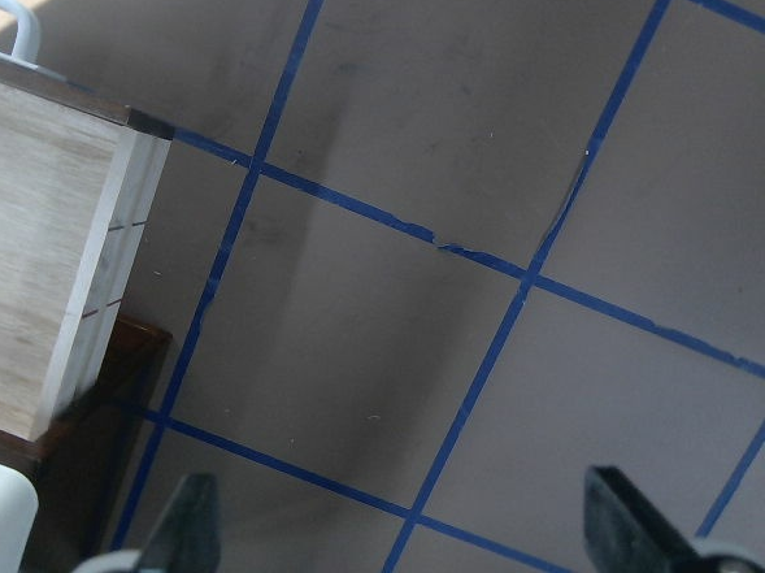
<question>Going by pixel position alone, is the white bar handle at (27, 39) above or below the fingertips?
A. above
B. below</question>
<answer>A</answer>
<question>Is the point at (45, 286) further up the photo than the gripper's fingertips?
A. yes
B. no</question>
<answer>A</answer>
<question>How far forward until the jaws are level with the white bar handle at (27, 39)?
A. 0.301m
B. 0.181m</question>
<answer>B</answer>
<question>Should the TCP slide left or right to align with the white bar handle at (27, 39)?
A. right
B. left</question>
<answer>B</answer>
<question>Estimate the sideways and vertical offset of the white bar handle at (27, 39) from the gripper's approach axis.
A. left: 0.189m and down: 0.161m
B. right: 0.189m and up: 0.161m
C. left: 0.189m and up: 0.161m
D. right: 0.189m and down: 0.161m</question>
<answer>C</answer>
